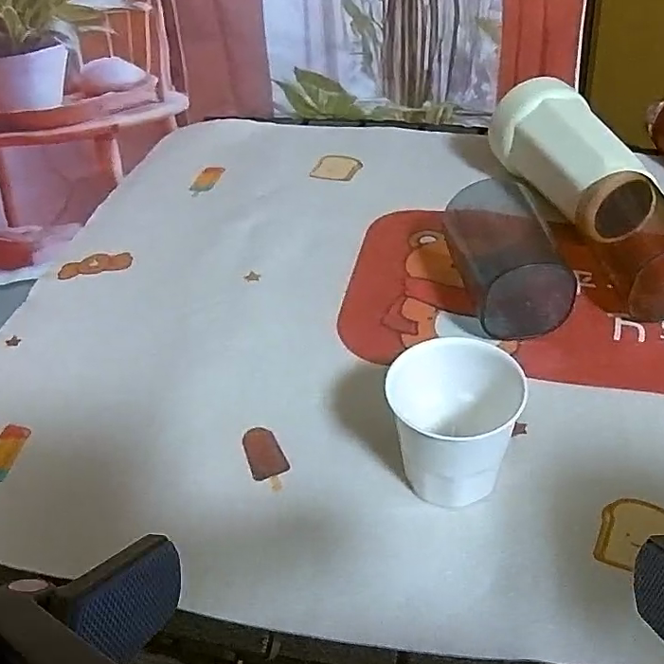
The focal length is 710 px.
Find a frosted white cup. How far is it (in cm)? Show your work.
Pixel: (455, 397)
Opposite edges: (443, 338), (483, 497)
Size in the image = √((483 - 443)² + (497 - 338)²) = 164 px
True size ≈ 8.0 cm
Depth = focal length × true size / size in the image = 710 × 8.0 / 164 = 34.6 cm
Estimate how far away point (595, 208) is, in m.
0.467
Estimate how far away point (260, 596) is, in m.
0.310
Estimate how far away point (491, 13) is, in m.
0.726
